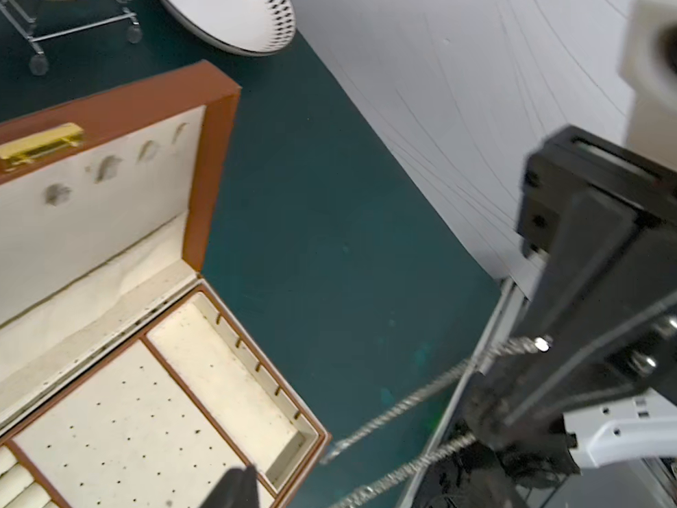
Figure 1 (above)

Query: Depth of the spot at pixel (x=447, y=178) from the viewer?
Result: 72.6 cm
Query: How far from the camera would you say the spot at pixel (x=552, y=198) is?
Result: 16.7 cm
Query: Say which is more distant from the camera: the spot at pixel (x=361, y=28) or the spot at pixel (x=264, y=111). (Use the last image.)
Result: the spot at pixel (x=361, y=28)
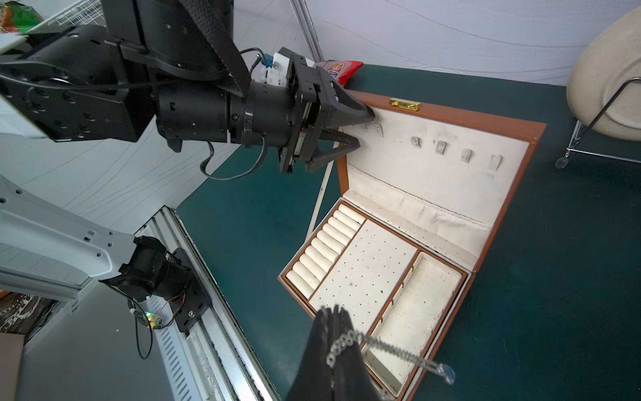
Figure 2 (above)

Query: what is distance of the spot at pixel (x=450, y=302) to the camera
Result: 27.3 cm
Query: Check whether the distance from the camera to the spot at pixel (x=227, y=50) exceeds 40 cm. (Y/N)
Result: N
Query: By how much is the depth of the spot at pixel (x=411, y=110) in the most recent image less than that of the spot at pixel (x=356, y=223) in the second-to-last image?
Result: 36.6 cm
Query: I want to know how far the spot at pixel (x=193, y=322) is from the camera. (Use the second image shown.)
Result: 43.2 cm
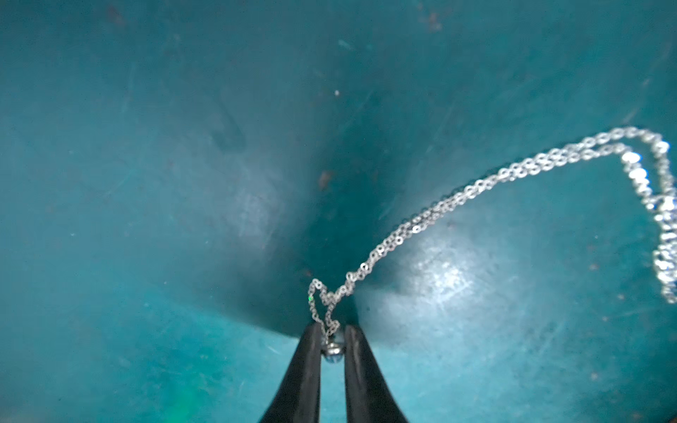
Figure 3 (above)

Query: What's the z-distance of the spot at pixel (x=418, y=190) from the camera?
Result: 7.2 cm
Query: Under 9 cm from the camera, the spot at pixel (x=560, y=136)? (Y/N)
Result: Y
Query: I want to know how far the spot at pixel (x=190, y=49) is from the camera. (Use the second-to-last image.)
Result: 15.4 cm
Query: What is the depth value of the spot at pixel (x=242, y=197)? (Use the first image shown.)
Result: 51.6 cm
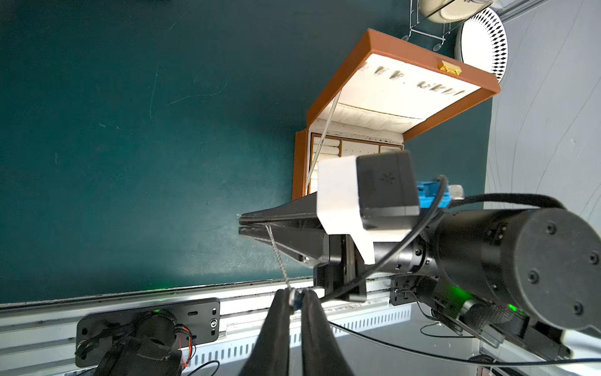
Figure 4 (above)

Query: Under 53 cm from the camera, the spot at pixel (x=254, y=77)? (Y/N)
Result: Y
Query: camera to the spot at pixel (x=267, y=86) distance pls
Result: 40.0 cm
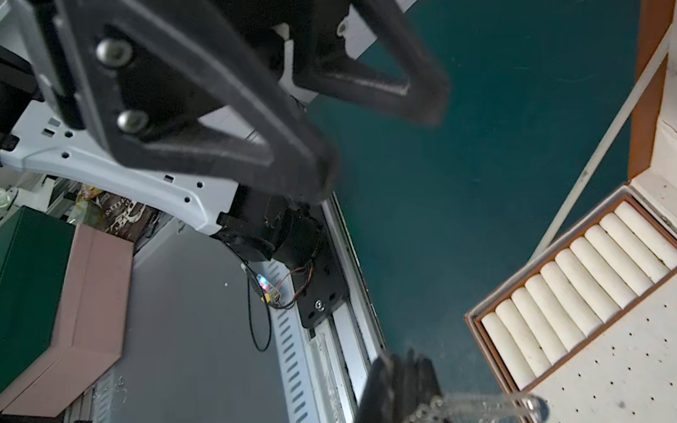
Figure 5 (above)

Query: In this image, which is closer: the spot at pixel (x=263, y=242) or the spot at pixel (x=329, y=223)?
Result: the spot at pixel (x=263, y=242)
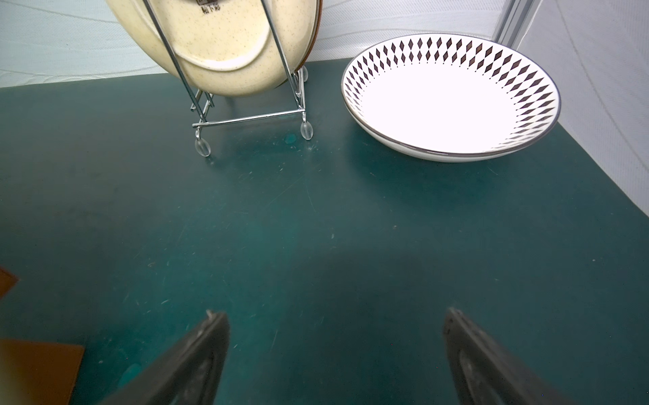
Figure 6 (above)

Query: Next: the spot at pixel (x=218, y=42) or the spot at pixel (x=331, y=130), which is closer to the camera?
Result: the spot at pixel (x=218, y=42)
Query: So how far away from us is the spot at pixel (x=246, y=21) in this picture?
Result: 20.6 cm
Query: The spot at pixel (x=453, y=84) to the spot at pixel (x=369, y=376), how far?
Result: 33.2 cm
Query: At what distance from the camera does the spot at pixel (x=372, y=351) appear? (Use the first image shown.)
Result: 53.0 cm
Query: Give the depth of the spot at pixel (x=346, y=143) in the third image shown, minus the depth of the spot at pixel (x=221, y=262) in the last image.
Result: -12.3 cm
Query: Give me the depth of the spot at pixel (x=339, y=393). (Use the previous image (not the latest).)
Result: 48.9 cm
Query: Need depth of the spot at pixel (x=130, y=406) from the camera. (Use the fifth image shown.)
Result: 72.3 cm
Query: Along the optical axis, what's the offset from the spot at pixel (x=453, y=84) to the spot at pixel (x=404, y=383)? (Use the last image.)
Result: -17.1 cm
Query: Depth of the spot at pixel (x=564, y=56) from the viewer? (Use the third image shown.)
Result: 5.7 cm
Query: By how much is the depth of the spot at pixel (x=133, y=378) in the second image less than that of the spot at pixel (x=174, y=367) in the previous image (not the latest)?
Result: 27.6 cm
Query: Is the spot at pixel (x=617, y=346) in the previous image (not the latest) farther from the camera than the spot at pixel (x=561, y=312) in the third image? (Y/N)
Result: Y
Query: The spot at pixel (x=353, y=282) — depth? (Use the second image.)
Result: 32.4 cm
